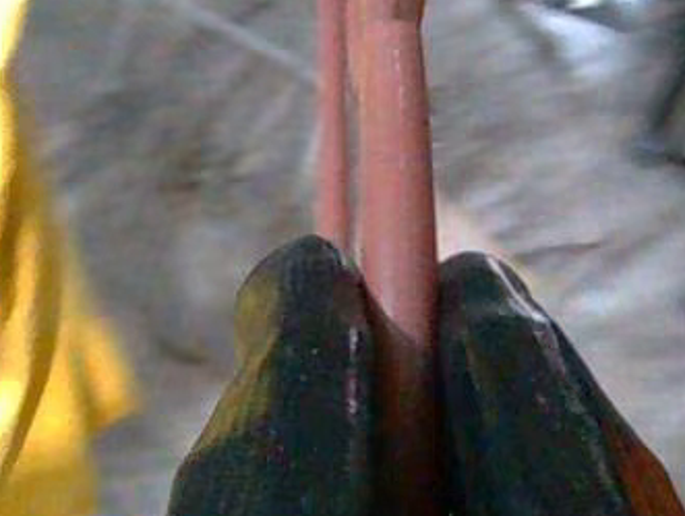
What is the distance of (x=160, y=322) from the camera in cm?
100.3

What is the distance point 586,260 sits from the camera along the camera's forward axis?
1139mm

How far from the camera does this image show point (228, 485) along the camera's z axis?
0.060 meters

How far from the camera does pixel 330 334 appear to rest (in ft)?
0.234

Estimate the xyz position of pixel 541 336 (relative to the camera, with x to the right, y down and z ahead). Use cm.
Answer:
(1.7, 0.7, 7.3)

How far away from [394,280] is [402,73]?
0.075 ft

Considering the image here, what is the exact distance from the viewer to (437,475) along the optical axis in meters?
0.073

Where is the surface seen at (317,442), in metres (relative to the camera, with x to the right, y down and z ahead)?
(-0.002, 0.014, 0.062)

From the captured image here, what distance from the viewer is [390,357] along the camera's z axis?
0.077 metres

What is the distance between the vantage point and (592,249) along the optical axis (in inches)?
45.40

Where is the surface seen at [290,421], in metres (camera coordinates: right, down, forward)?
(-0.004, 0.012, 0.063)

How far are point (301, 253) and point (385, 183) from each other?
11 mm

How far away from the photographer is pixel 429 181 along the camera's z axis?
0.285 feet

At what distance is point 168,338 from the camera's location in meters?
0.988
